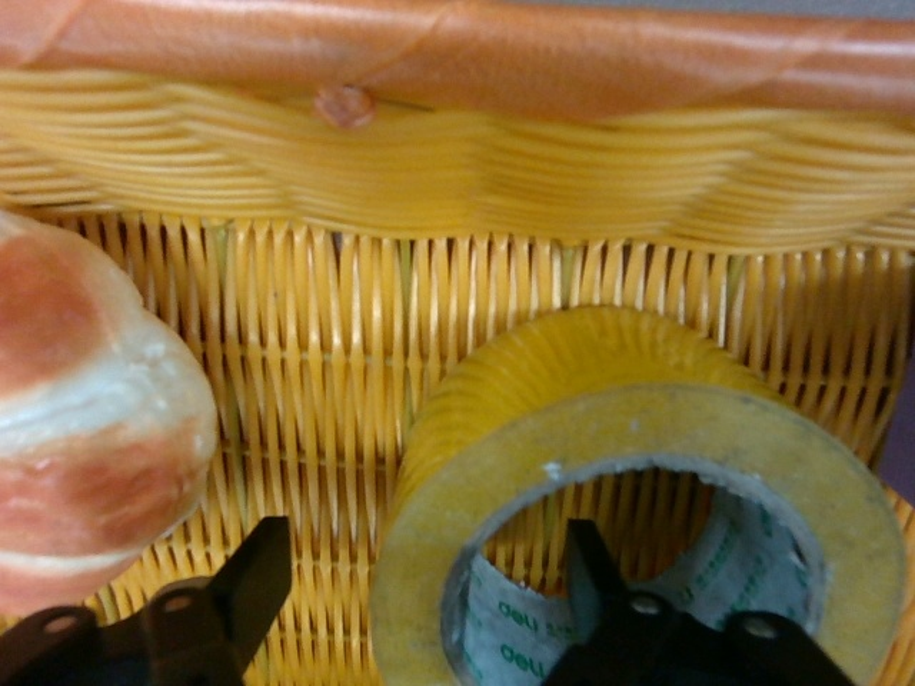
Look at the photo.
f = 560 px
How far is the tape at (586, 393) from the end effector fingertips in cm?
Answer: 9.0 centimetres
